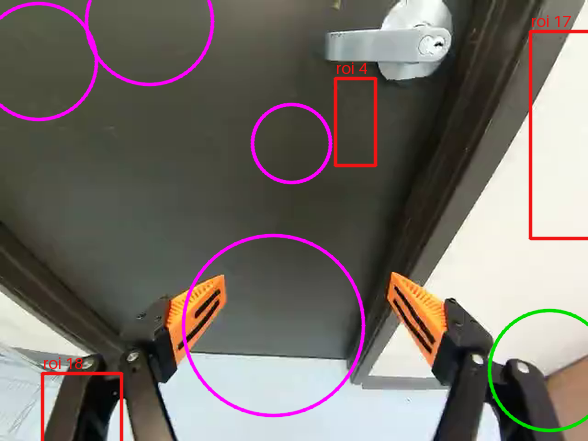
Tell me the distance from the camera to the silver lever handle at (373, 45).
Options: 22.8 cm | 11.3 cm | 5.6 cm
22.8 cm
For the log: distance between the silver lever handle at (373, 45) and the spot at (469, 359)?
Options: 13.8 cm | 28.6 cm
28.6 cm
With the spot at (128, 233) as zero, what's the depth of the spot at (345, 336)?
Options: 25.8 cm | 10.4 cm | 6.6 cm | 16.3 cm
25.8 cm
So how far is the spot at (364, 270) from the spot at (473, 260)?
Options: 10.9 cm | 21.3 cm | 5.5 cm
21.3 cm
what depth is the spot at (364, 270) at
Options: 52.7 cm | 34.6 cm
52.7 cm
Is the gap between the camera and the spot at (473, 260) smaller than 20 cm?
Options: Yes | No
No
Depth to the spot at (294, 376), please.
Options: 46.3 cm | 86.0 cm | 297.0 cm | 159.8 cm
86.0 cm
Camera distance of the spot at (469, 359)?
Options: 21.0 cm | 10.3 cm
10.3 cm
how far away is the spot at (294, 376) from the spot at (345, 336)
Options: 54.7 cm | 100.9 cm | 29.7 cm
29.7 cm
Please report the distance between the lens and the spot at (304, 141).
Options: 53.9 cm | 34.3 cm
34.3 cm
